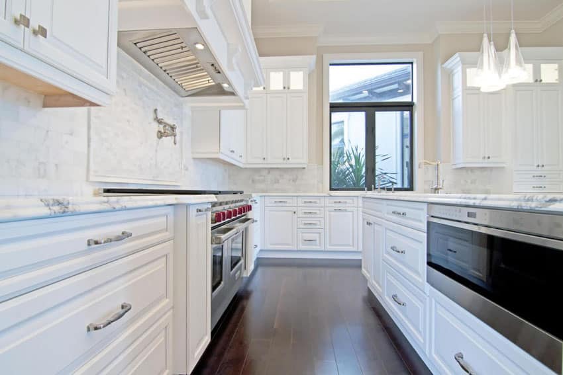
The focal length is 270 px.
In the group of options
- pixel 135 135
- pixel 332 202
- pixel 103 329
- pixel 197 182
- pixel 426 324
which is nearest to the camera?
pixel 103 329

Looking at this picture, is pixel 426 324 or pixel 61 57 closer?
pixel 61 57

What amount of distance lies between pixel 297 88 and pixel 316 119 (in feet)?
1.94

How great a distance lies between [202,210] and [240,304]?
1159mm

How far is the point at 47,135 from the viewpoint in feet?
3.93

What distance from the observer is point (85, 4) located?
93 centimetres

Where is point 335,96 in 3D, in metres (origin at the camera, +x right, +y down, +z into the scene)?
(0.90, -1.52, 4.52)

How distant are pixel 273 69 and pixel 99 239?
3767 millimetres

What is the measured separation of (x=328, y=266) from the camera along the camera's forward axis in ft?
11.1

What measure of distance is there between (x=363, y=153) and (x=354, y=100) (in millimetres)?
896

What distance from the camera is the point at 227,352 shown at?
157cm

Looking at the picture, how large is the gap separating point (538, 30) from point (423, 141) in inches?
90.0

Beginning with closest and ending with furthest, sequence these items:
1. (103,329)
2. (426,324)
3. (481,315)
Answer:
1. (103,329)
2. (481,315)
3. (426,324)

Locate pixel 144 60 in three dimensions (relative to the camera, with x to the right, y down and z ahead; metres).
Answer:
(-0.88, -0.82, 1.75)

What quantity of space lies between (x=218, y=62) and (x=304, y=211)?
2.44 metres

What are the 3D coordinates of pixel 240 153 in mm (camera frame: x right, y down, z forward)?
(-585, -487, 3840)

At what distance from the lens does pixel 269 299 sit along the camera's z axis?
91.7 inches

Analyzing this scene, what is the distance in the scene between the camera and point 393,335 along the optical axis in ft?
5.77

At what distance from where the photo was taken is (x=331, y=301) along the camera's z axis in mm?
2299

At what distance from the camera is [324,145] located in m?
4.33

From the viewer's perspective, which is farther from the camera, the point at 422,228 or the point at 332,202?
the point at 332,202

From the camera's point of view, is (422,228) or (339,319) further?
(339,319)

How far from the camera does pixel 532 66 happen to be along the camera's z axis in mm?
3723
